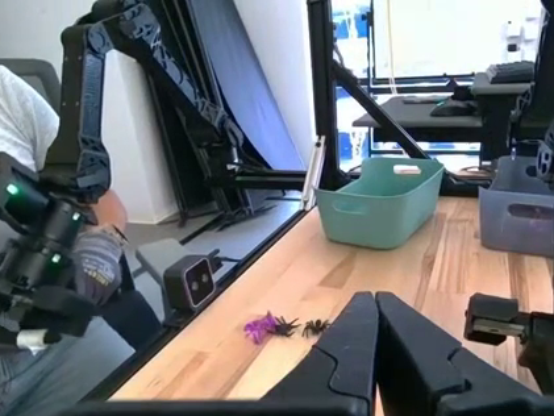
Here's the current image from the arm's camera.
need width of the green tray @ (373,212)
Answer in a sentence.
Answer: The breadth of the green tray @ (373,212) is about 7 inches.
